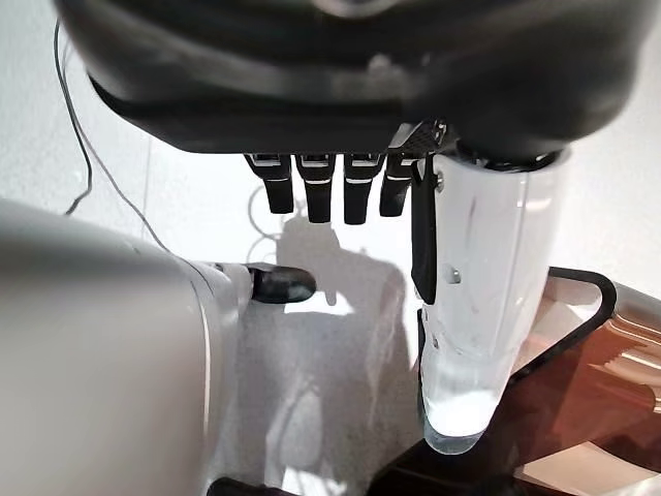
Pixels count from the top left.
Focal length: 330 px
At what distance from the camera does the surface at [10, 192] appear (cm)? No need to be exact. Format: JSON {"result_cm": 53}
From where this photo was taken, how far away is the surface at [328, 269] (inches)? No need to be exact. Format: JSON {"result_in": 22}
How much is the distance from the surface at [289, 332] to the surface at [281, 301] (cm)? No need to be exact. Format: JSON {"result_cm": 6}
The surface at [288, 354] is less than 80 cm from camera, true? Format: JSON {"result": true}
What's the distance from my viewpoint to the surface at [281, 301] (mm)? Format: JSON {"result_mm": 524}
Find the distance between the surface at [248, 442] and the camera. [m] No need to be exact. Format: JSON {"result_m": 0.52}
